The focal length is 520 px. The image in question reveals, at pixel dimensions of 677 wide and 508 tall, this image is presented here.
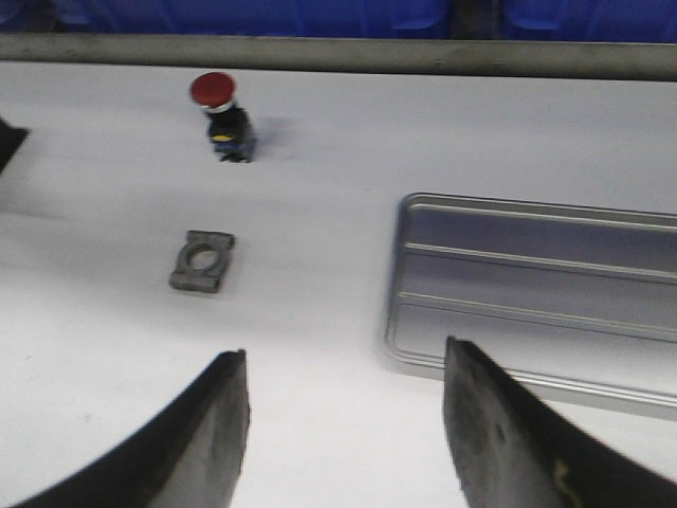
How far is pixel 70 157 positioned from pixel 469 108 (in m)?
0.39

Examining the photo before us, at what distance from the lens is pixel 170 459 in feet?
0.24

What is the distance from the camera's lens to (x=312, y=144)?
48.6 cm

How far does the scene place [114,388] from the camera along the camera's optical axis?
374 millimetres

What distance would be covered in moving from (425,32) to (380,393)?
0.34m

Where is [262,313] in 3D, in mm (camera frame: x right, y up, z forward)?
(-55, -54, 394)

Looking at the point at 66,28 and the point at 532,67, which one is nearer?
the point at 532,67

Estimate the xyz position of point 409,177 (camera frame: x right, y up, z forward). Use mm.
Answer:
(65, 56, 452)

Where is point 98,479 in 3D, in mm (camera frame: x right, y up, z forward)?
(-31, -31, 69)

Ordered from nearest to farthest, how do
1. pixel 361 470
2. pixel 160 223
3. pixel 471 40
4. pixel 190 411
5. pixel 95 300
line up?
pixel 190 411, pixel 361 470, pixel 95 300, pixel 160 223, pixel 471 40

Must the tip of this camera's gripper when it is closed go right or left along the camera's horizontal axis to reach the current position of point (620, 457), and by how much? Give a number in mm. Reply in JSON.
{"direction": "right", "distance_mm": 35}

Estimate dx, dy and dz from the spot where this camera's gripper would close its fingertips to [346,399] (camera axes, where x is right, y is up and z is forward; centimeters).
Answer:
(0.5, -7.4, 23.5)

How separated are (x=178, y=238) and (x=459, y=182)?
0.798ft

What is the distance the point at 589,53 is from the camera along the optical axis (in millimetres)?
478

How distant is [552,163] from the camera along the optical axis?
1.451 ft

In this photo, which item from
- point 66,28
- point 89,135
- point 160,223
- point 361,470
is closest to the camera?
point 361,470

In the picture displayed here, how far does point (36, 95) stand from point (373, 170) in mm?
390

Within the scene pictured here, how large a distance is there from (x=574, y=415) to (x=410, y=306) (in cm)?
12.4

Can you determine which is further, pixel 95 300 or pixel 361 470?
pixel 95 300

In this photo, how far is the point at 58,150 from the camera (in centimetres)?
52.0

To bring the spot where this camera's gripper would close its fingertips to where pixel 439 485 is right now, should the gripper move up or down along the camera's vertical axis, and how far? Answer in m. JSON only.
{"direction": "down", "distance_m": 0.114}

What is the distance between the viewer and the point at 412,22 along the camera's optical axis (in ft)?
1.62

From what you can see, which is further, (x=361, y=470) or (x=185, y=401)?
(x=361, y=470)

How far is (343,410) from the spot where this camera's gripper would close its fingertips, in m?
0.24

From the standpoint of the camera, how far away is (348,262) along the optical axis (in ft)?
1.35

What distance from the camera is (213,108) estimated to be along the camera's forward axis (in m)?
0.43

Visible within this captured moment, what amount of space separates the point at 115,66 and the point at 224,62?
129 millimetres
